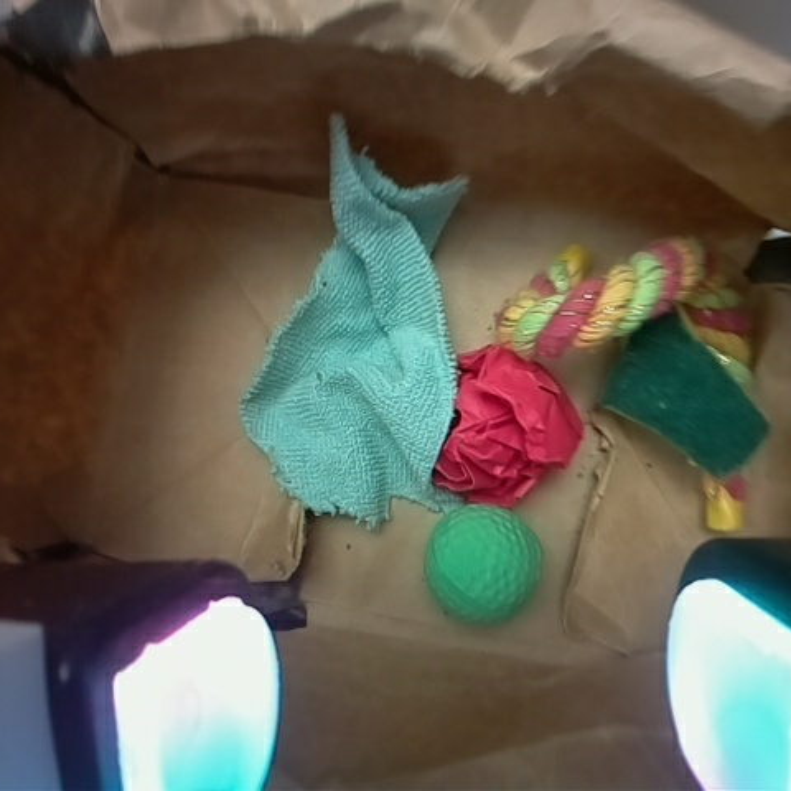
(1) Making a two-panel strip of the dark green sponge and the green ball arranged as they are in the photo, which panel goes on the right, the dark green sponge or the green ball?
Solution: the dark green sponge
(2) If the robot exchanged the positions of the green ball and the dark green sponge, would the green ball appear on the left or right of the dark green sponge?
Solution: right
